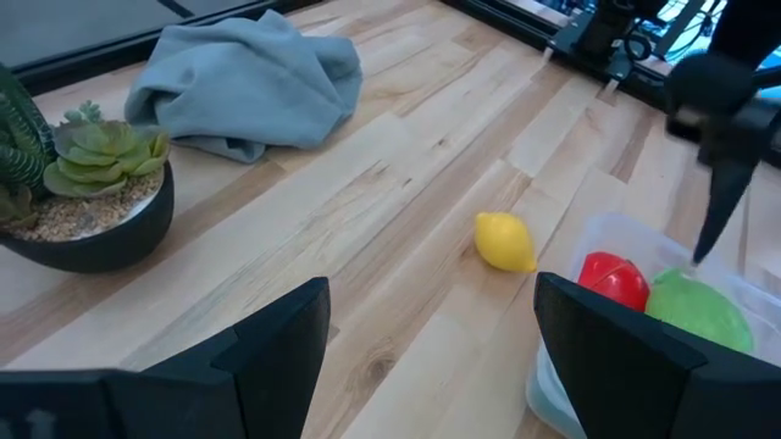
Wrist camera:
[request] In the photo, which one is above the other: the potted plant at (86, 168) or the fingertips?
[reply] The potted plant at (86, 168) appears above the fingertips in the photo.
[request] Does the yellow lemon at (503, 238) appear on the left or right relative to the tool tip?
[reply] right
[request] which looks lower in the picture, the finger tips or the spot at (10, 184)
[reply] The finger tips are lower in the picture.
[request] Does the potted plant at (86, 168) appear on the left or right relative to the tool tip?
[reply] left
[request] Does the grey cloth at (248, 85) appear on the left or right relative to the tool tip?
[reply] left
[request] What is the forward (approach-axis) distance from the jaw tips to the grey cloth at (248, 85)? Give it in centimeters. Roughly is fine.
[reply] 27 cm from the fingertips.
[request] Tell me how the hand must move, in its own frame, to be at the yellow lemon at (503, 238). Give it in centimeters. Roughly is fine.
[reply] It's 8 cm right, 6 cm down and 20 cm forward.
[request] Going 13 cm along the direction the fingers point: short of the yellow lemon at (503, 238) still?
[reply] Yes
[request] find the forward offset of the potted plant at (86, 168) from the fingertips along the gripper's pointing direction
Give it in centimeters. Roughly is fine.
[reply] That'd be 13 cm.
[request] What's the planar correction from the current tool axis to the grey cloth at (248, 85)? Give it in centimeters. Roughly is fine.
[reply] The in-plane displacement from the gripper axis to the grey cloth at (248, 85) amounts to 14 cm left and 5 cm up.
